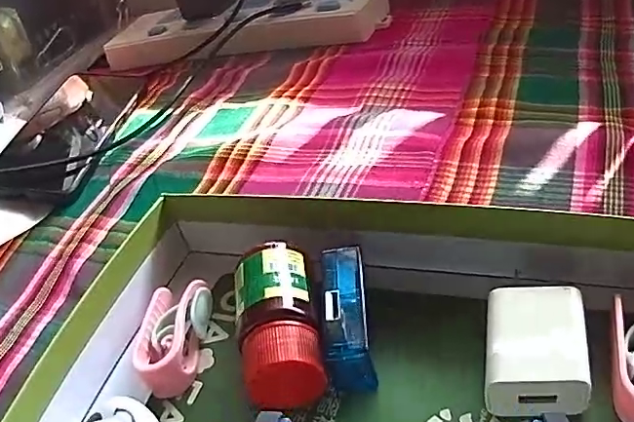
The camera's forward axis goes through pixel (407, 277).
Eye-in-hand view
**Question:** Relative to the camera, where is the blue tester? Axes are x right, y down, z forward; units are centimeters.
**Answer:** (-1.9, 2.4, 19.2)

